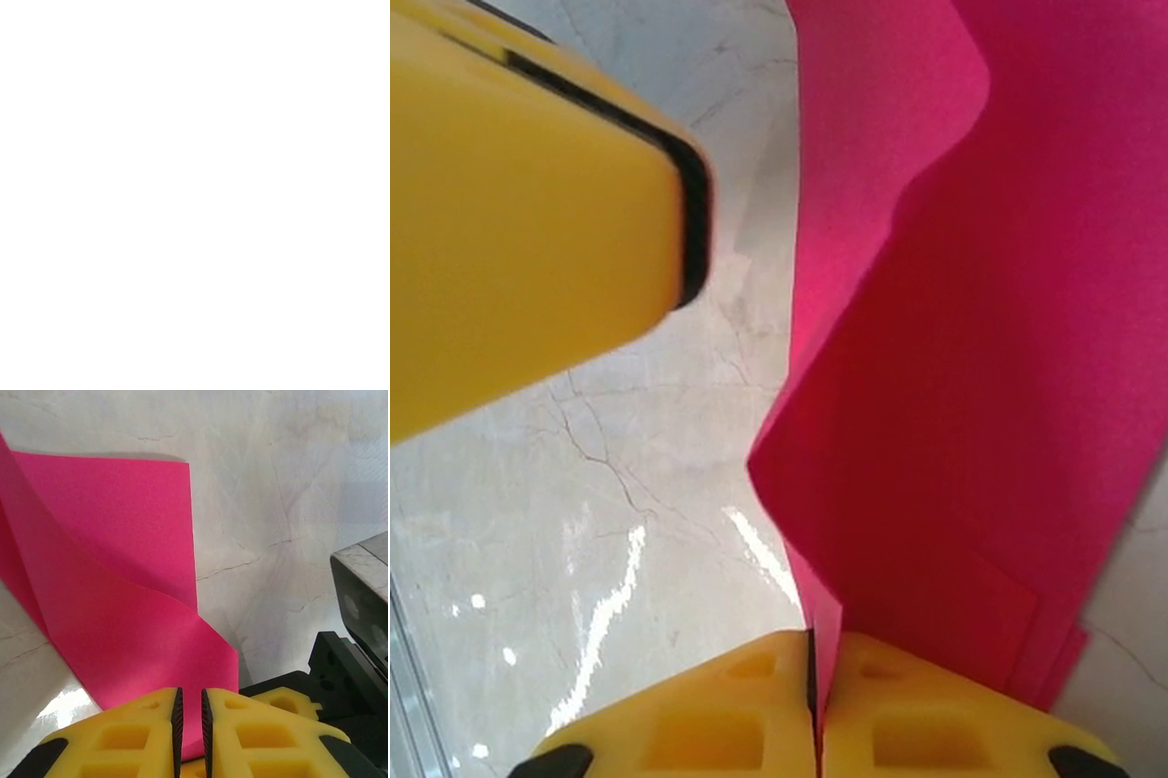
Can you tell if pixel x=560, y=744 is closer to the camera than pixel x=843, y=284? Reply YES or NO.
YES
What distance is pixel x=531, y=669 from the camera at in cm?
roughly 18.1 cm
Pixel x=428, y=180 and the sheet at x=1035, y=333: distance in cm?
roughly 5.4 cm
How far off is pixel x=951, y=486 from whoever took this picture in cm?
roughly 7.7 cm
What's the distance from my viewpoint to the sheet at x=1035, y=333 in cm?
roughly 6.9 cm
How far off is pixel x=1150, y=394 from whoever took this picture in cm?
roughly 6.3 cm
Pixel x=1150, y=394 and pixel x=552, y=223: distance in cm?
roughly 5.4 cm
